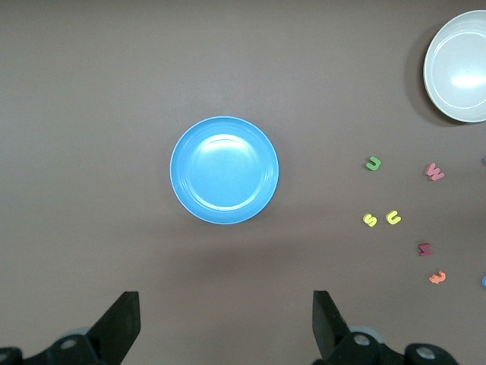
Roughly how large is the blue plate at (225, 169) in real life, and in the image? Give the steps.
Actual size ≈ 19.9 cm
Edges: (169, 170), (279, 170)
Size in the image = 279 - 169 = 110 px
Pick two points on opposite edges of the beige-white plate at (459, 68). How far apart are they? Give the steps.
Actual size ≈ 18.1 cm
Edges: (454, 17), (454, 119)
Size in the image = 119 - 17 = 102 px
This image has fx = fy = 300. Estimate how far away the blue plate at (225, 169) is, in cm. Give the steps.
Depth = focal length * actual size / size in the image = 300 * 19.9 / 110 = 54.3 cm
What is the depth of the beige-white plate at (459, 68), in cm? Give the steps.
Depth = focal length * actual size / size in the image = 300 * 18.1 / 102 = 53.2 cm
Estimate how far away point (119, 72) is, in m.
0.530
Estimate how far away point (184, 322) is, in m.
0.588
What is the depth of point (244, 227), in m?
0.573
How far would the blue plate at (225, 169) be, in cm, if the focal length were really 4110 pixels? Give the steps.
Depth = focal length * actual size / size in the image = 4110 * 19.9 / 110 = 743.5 cm
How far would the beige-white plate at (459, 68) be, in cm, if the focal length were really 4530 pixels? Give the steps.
Depth = focal length * actual size / size in the image = 4530 * 18.1 / 102 = 803.9 cm
